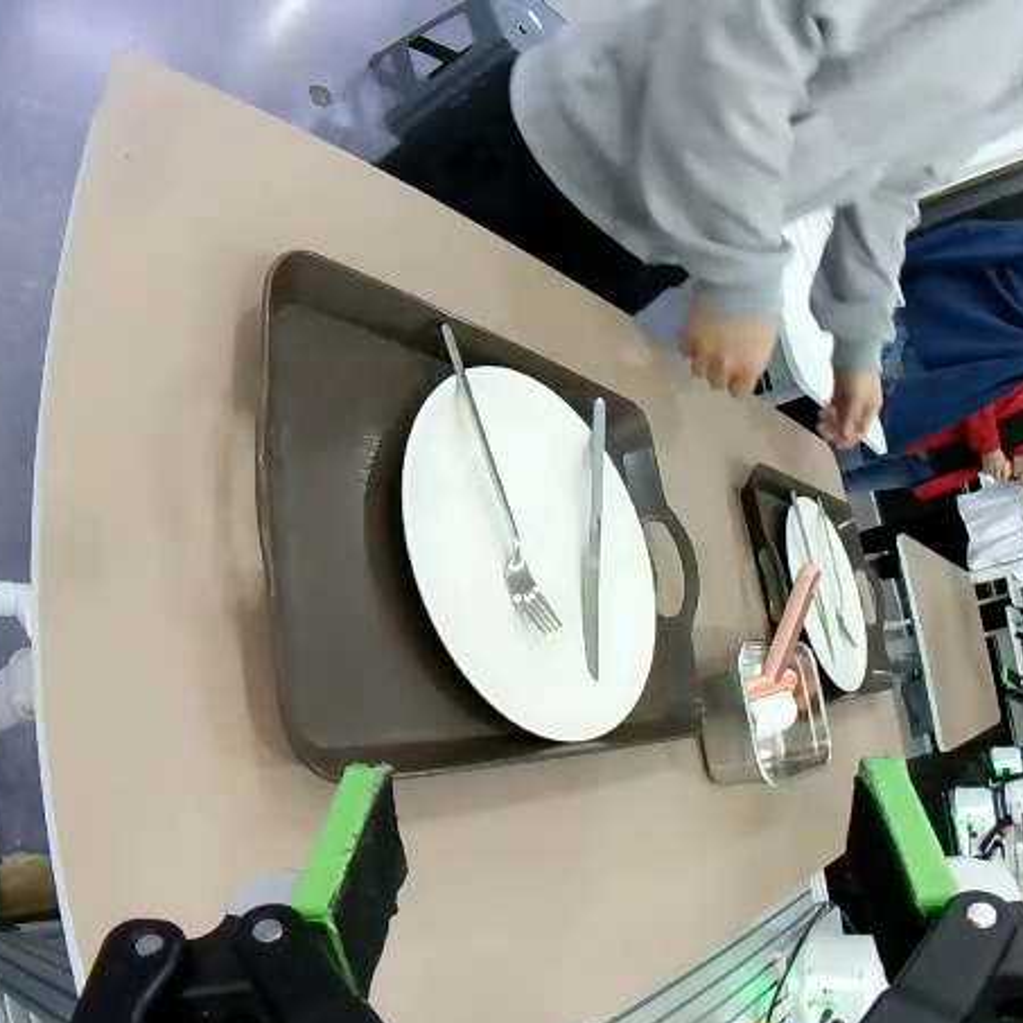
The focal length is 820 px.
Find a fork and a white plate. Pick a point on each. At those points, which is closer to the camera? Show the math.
Fork: at (529, 599), depth ≈ 52.0 cm
White plate: at (845, 660), depth ≈ 103.1 cm
Comparison: 52.0 < 103.1
Closer: fork
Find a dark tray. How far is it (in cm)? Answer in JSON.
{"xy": [369, 683], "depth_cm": 41.1}
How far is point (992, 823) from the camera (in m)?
2.05
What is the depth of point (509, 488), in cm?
53.5
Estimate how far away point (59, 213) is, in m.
1.11
